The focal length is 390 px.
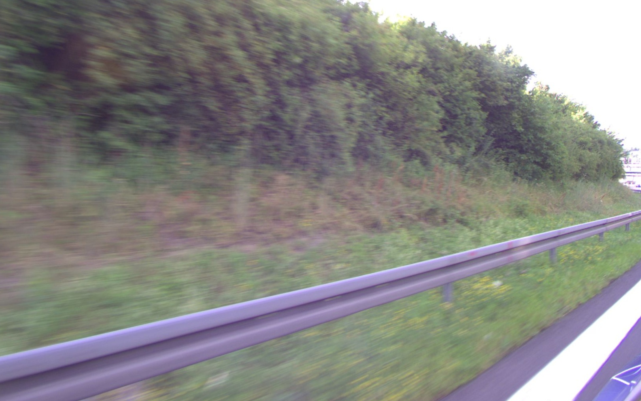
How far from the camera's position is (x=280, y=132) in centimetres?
869

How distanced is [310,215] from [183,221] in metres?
2.37

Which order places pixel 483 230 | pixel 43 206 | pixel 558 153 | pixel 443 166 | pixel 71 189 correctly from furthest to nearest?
pixel 558 153 > pixel 443 166 > pixel 483 230 > pixel 71 189 > pixel 43 206

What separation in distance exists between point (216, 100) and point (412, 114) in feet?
25.5

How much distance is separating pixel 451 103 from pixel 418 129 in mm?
2234

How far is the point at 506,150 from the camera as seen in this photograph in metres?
19.0

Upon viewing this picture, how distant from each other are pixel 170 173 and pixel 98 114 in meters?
1.59

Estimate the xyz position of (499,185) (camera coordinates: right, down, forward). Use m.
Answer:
(6.86, -0.58, 15.24)

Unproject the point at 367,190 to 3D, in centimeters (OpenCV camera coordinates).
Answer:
(107, -23, 909)

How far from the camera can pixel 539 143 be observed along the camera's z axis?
19771 millimetres

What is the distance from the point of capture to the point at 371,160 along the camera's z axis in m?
11.4

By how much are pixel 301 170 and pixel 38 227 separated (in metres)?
5.47

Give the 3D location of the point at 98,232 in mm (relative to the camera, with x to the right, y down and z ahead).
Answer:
(-2930, 408, 5113)

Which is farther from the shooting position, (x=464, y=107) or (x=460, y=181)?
(x=464, y=107)

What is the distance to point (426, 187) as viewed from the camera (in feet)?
39.2

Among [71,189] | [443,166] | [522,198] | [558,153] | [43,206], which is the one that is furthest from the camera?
[558,153]

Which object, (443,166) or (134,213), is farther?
(443,166)

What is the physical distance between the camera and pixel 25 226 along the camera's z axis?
15.3ft

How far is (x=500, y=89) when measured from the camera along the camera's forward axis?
16.8 metres

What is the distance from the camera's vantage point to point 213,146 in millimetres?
8073

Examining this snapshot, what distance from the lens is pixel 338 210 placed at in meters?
8.11

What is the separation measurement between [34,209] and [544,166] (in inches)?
807

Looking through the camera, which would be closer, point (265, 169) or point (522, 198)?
point (265, 169)
